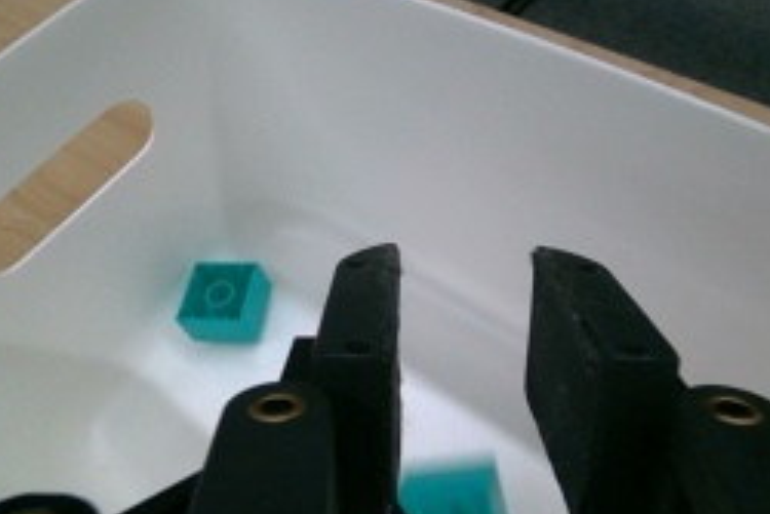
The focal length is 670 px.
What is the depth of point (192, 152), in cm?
27.8
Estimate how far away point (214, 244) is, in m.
0.315
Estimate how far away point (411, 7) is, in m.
0.197
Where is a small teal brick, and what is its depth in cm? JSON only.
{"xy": [223, 303], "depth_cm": 29.9}
